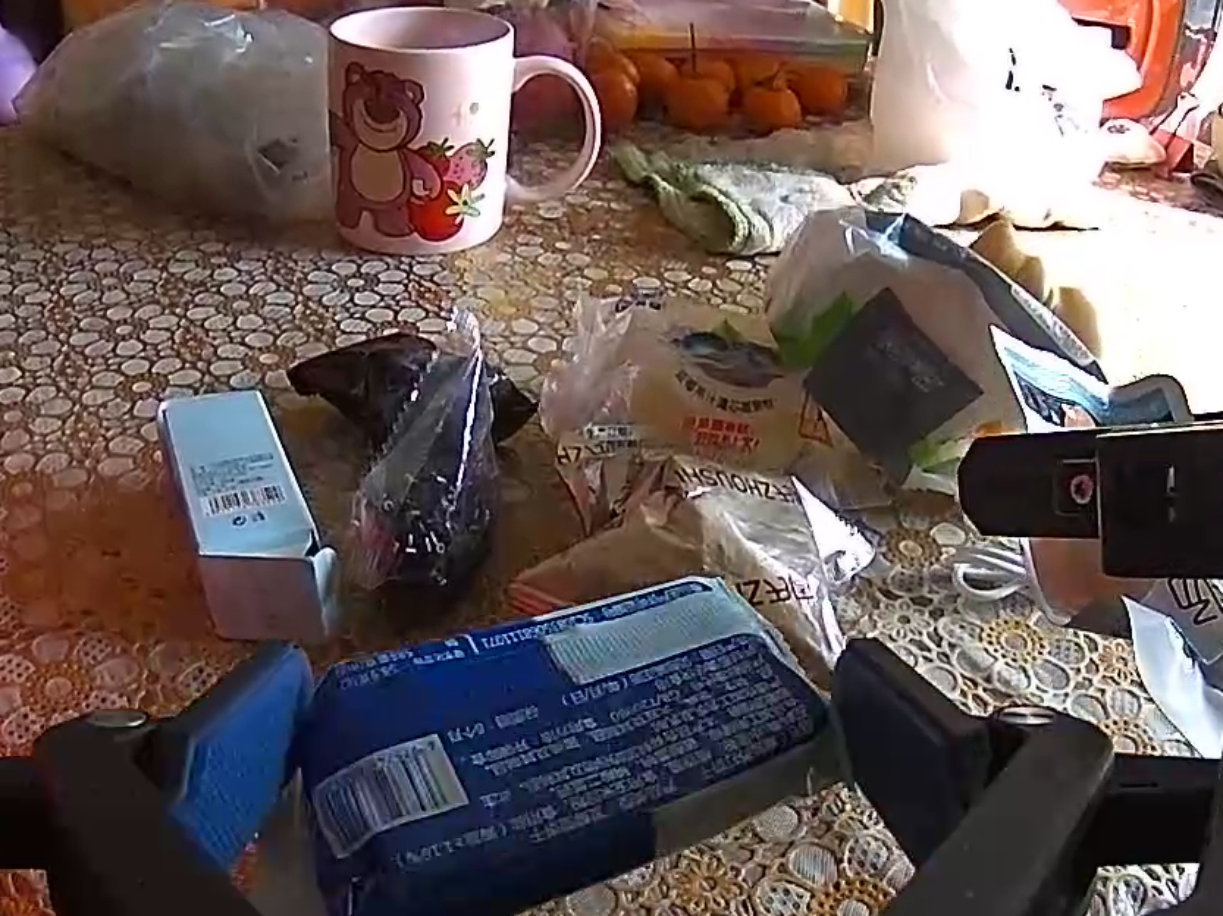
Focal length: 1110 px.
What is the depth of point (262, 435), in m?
0.30
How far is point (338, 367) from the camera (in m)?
0.35
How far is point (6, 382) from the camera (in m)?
0.37
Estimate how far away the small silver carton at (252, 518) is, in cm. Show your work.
Physical span: about 3.1 cm
Edges: (191, 536), (307, 503)
Apparent span = sqrt((307 - 191)^2 + (536 - 503)^2) = 121 px
Depth = focal length * physical span / apparent span = 1110 * 3.1 / 121 = 28.4 cm
